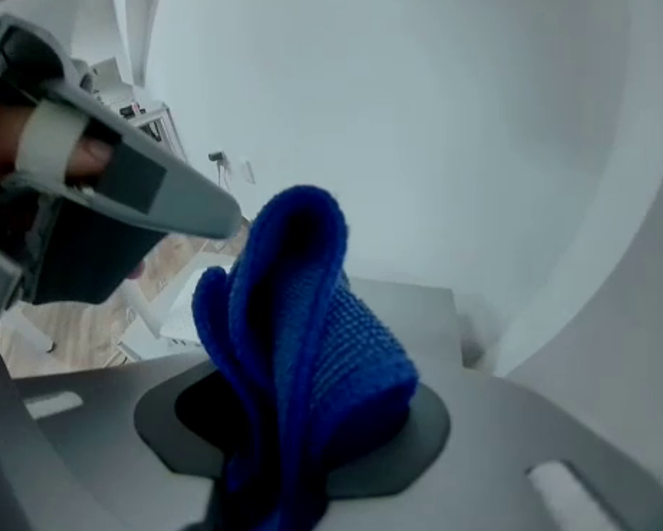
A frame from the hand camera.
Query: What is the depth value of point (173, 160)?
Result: about 0.058m
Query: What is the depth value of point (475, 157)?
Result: about 0.209m
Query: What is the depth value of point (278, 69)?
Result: about 0.317m
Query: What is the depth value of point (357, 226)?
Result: about 0.429m
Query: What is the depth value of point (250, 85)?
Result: about 0.400m
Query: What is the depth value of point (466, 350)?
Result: about 0.380m
